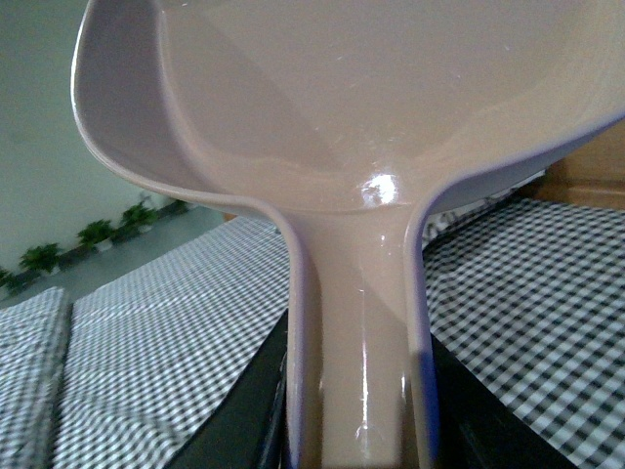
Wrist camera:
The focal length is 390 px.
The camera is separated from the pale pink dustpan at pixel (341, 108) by 16 cm.
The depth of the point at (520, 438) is 6 cm.
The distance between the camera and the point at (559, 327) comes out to 49 cm.
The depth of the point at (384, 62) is 16 cm.
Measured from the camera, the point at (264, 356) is 8 cm away.
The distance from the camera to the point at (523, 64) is 14 cm.
